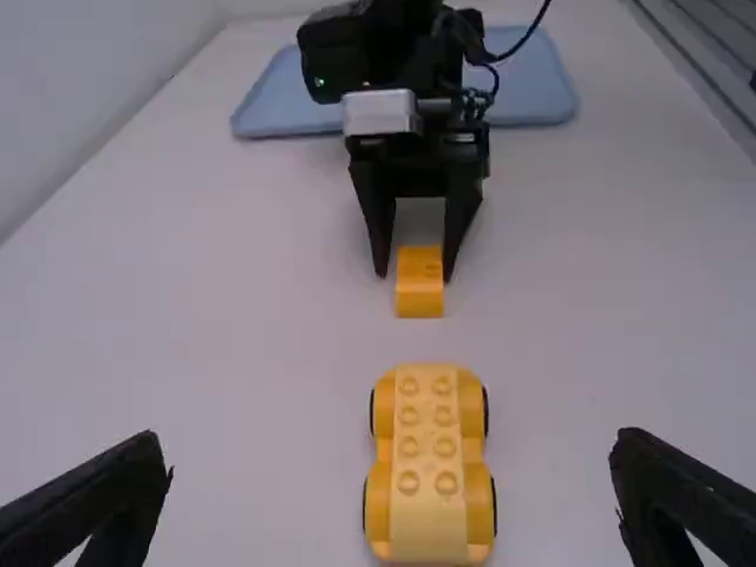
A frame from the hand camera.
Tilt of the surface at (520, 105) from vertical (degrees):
88 degrees
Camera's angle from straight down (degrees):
45 degrees
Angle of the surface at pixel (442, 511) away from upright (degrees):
49 degrees
